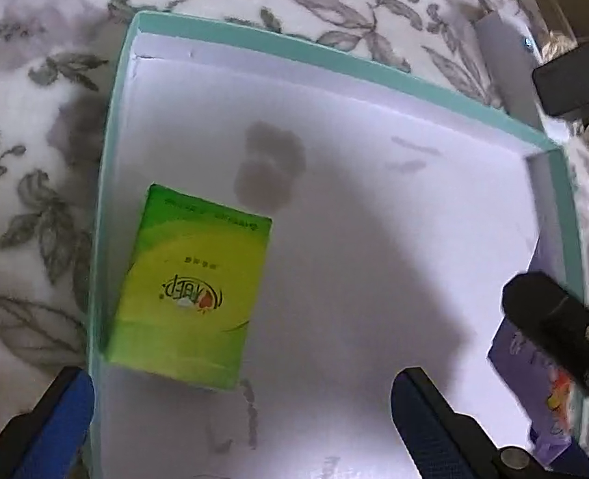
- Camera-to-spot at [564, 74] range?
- 245 millimeters.
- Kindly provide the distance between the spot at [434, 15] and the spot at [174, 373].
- 301 millimeters.
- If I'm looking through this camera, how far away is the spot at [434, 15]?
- 277 millimeters.
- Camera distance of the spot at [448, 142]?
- 243 millimeters.
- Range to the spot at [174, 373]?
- 129 millimeters.
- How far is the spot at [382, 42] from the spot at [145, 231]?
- 196 millimeters.
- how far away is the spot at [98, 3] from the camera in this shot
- 168 millimeters.
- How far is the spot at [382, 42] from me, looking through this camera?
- 243 millimeters.
